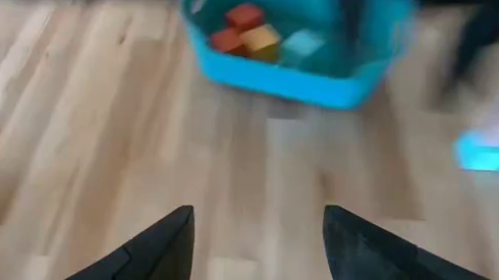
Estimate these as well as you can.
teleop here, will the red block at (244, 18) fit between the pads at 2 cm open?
No.

